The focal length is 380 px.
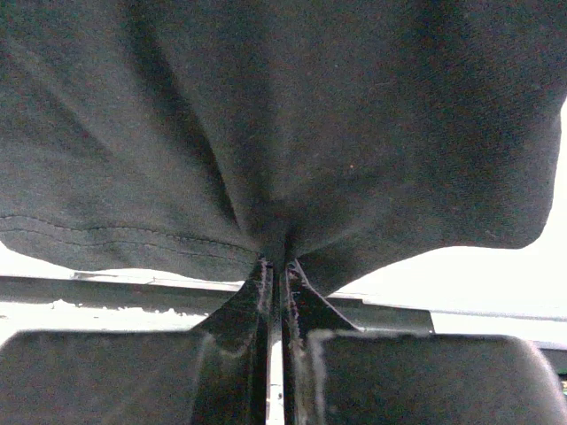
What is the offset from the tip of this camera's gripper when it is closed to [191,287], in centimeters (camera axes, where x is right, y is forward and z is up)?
(-4.0, 2.6, -1.4)

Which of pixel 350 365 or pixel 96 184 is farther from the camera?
pixel 96 184

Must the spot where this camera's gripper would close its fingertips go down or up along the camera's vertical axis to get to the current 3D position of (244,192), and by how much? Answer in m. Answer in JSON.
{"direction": "up", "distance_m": 0.026}

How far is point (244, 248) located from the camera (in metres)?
0.14

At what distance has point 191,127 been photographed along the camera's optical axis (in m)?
0.11

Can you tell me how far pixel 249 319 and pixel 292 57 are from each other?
2.47 inches

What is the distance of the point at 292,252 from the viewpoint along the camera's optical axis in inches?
5.41

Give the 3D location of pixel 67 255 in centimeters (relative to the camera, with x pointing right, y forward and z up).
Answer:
(-8.1, 14.2, -1.6)

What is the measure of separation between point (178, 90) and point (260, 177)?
34 mm

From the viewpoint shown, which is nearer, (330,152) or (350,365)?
(350,365)

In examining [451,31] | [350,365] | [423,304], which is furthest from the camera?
[423,304]

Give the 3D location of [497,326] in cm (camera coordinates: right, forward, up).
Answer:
(10.3, 18.2, -5.5)

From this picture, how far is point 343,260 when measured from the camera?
0.478 feet

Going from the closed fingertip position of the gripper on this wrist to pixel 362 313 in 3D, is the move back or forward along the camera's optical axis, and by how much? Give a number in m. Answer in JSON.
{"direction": "forward", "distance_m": 0.029}

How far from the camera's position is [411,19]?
0.09 m

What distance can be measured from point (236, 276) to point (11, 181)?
0.08 m

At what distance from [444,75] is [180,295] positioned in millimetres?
136

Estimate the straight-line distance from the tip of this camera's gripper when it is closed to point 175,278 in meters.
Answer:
0.05

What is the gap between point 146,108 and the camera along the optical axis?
0.10 meters

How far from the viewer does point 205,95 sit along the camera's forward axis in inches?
3.99

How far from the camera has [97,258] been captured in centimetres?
14.6

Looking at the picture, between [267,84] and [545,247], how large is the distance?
0.12 meters

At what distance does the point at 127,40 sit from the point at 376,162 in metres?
0.07

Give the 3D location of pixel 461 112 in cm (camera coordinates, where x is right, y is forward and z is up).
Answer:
(4.8, 10.3, 2.7)

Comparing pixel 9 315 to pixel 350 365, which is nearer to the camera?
pixel 350 365

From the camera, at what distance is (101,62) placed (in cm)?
9.3

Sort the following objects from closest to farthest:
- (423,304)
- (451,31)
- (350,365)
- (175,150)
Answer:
(350,365) → (451,31) → (175,150) → (423,304)
